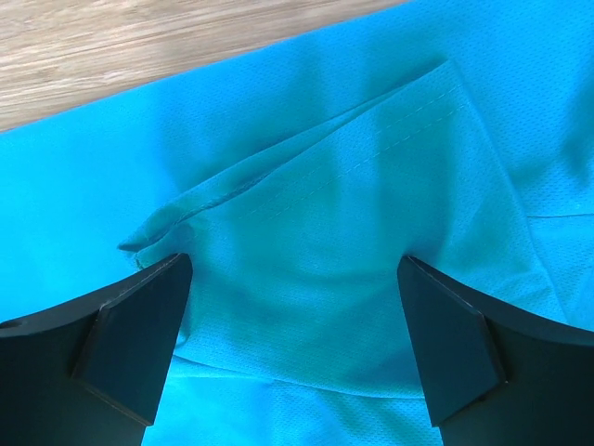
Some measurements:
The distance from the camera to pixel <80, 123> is 6.6 inches.
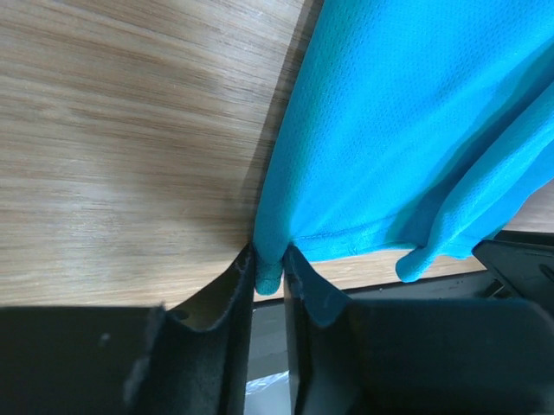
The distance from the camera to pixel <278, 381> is 11.9 inches.
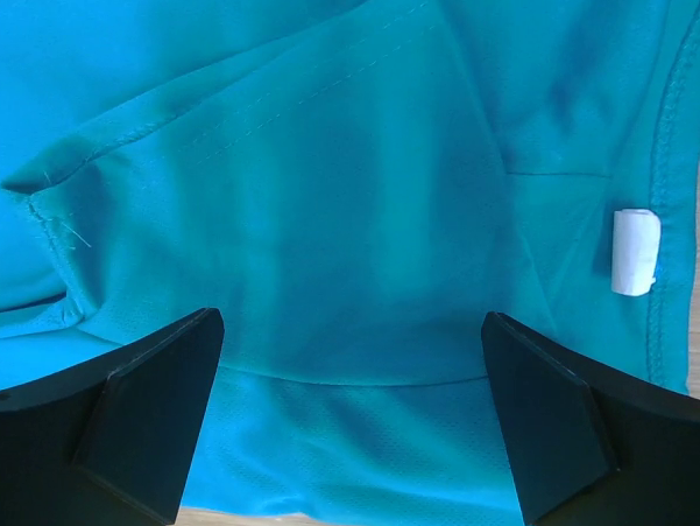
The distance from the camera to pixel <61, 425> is 2.8 inches.
